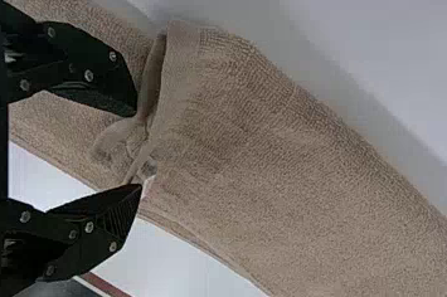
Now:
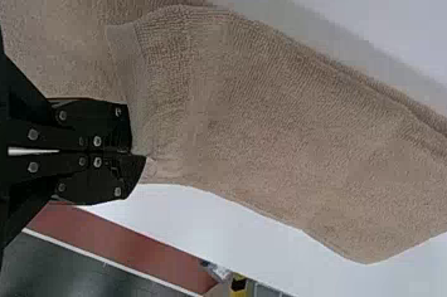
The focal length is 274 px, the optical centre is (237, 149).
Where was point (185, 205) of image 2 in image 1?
[143, 257]
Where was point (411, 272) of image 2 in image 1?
out of view
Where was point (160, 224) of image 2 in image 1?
[116, 269]
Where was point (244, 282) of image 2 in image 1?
out of view
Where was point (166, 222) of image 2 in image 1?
[122, 268]
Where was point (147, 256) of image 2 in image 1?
hidden
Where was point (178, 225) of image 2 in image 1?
[134, 274]
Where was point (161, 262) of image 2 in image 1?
hidden
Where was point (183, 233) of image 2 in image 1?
[138, 282]
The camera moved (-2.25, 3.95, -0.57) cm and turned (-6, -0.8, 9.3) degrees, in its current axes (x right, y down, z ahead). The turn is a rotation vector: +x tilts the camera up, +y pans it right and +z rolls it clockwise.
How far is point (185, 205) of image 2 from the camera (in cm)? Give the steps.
In image 1: (143, 257)
Lens distortion: small
With the camera's turn undone = (143, 257) rotated by (6, 0.8, -9.3) degrees = (166, 237)
Disparity in y = 237 - 205 = 32 px
Pixels from centre = 237 - 149 = 88 px
Depth = (focal length * move down - pixels from centre * move ahead) / disparity = (274 * 3.95 - 88 * (-0.57)) / 32 = (1082.3 - (-50.16)) / 32 = 1132.46 / 32 = 35.4 cm
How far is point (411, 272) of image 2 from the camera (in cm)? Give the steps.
In image 1: out of view, so can't triangulate
Estimated depth ~ 36.3 cm
